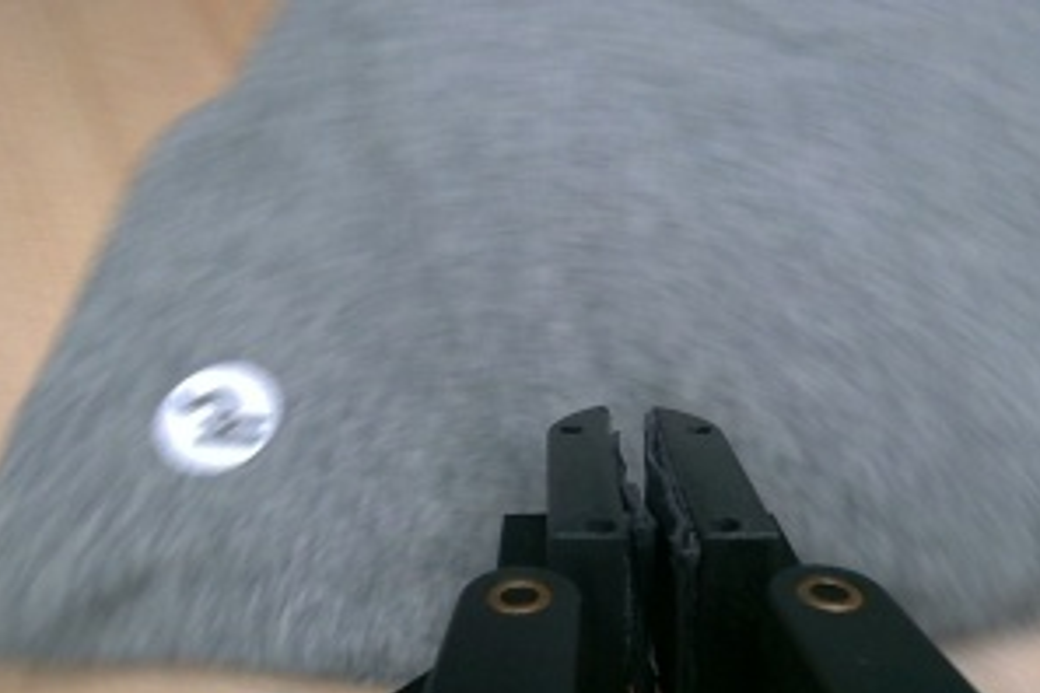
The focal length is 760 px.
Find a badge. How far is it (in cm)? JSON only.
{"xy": [218, 418], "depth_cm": 12.1}
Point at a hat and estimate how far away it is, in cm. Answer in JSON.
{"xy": [877, 264], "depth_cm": 13.1}
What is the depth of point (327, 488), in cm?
11.6
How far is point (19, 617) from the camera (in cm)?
11.0
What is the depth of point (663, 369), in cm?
11.1
